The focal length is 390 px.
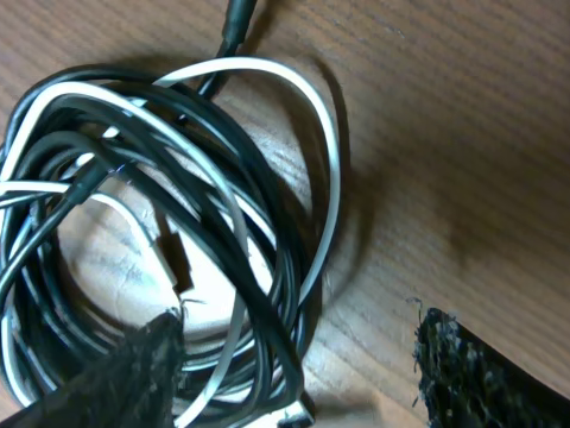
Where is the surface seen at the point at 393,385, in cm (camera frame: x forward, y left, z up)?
(13.5, -3.8, -6.1)

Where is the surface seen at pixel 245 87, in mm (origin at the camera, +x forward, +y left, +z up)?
(124, 13, 41)

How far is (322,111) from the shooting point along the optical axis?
111 millimetres

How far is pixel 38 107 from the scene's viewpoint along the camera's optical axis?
0.114m

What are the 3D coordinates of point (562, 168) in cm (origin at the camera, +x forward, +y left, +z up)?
(10.8, -7.9, 1.3)

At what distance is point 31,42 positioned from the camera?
139 mm

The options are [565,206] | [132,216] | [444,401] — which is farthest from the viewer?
[132,216]

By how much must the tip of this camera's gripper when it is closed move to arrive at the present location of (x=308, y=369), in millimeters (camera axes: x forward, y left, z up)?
(46, -7, -22)

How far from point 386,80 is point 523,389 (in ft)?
0.284

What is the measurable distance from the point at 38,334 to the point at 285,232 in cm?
11.2

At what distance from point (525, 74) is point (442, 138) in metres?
0.027

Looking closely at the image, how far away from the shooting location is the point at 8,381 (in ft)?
0.503

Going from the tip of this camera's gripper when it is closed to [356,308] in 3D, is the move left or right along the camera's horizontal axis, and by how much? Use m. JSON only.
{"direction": "right", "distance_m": 0.023}

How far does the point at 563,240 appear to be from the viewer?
0.112m

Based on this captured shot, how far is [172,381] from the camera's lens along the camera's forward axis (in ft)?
0.280

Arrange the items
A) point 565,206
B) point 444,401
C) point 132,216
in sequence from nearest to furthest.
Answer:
point 444,401 < point 565,206 < point 132,216

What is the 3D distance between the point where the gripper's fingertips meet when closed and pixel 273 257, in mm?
33

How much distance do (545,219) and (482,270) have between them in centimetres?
2.3

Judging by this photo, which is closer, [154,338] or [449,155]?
[154,338]

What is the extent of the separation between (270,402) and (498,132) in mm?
105

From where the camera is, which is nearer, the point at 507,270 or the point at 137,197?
the point at 507,270

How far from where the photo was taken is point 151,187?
0.306ft

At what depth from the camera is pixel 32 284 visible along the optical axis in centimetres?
14.9

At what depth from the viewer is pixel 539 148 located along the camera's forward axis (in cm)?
10.8

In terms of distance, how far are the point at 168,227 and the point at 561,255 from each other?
129 millimetres

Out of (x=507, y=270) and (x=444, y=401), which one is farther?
(x=507, y=270)

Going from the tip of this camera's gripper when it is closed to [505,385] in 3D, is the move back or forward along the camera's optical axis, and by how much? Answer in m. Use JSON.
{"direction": "back", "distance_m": 0.033}
